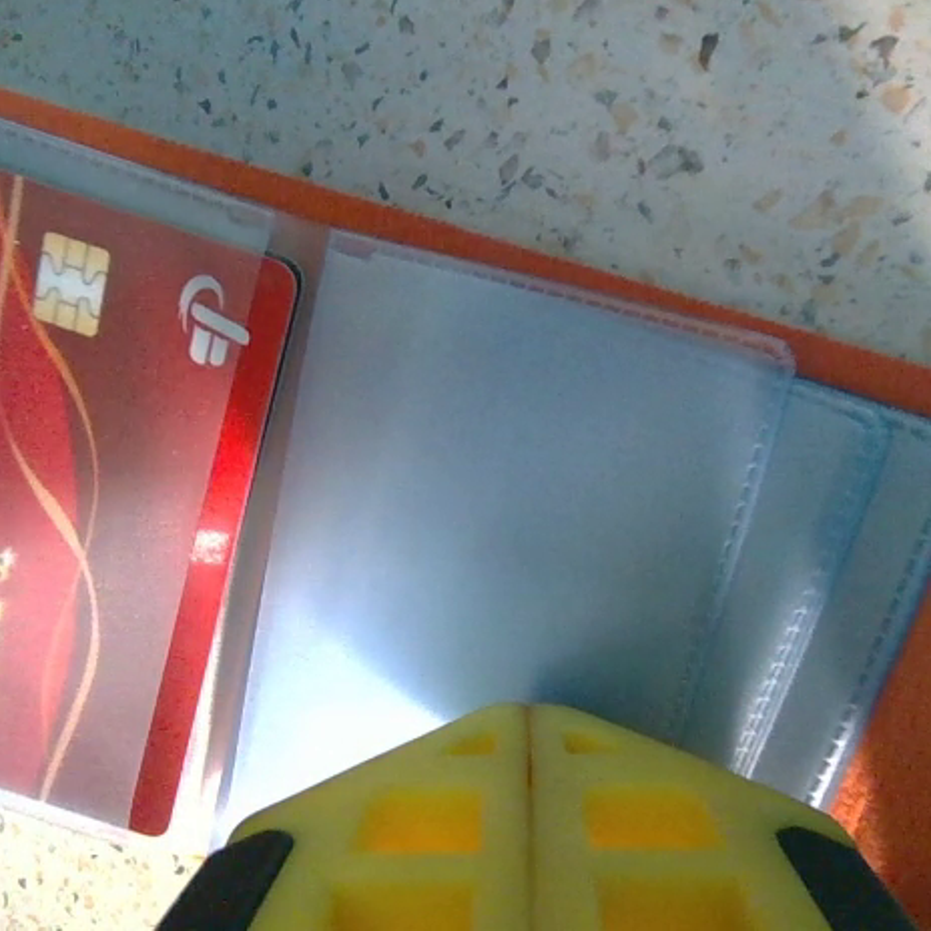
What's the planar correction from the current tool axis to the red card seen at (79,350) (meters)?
The in-plane displacement from the gripper axis to the red card seen at (79,350) amounts to 0.061 m to the left and 0.039 m up.

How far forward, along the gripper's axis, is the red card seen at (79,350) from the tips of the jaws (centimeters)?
Close to 3.2 cm.

